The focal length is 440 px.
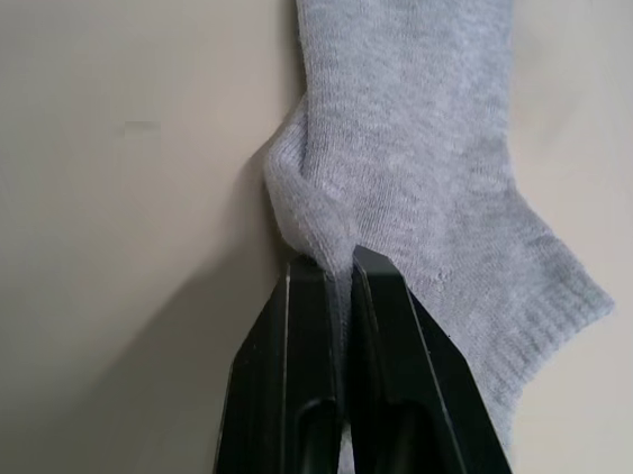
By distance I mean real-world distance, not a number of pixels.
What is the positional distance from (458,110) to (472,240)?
4.1cm

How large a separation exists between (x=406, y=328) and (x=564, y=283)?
92 millimetres

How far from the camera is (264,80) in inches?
4.48

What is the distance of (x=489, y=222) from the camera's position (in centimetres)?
13.5

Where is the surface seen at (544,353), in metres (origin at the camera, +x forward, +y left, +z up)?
(0.128, -0.067, -0.034)

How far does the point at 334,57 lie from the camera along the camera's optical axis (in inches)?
4.30

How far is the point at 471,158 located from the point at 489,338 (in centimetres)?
5.5

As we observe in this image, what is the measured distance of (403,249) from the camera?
0.108 m

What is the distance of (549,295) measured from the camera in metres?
0.132

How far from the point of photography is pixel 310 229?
83mm

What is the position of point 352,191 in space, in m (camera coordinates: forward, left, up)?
(0.103, -0.008, 0.011)

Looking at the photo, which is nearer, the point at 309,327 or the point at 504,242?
the point at 309,327

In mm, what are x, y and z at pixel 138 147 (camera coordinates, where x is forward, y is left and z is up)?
(91, 37, 19)

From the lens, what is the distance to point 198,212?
9.6 cm

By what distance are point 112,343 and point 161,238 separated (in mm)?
22

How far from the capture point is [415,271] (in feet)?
0.360

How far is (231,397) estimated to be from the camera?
2.38 inches

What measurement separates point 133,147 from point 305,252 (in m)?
0.043

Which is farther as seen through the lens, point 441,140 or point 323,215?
point 441,140
